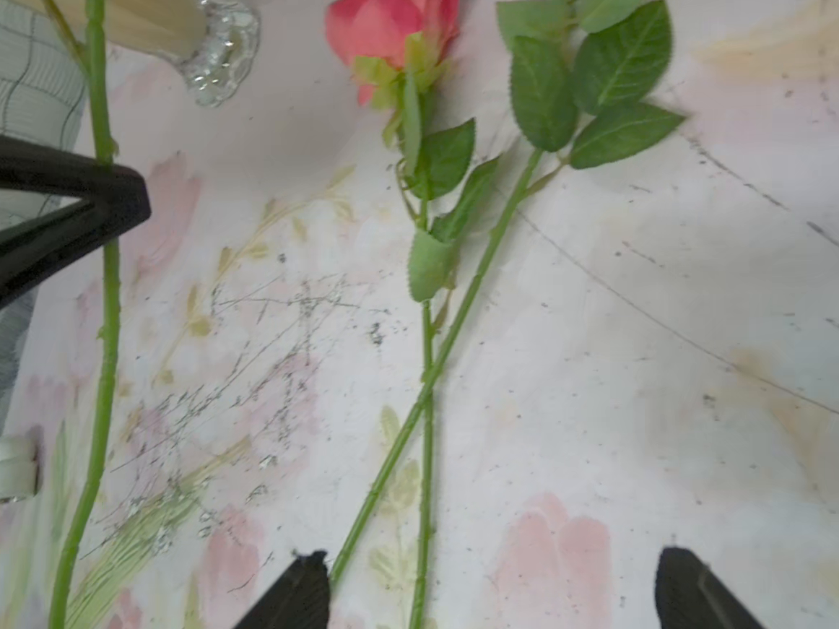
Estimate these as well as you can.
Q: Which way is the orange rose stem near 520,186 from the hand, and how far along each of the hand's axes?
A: Go 1.5cm to the right, 2.7cm up and 18.1cm forward.
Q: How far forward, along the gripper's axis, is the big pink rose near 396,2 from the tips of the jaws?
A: Around 23.4cm to go.
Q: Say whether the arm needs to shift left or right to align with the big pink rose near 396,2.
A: Left, I think.
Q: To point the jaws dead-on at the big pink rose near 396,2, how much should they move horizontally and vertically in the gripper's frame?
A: To center the big pink rose near 396,2 on the tool axis, the gripper moves 5.1cm to the left and 10.5cm up.
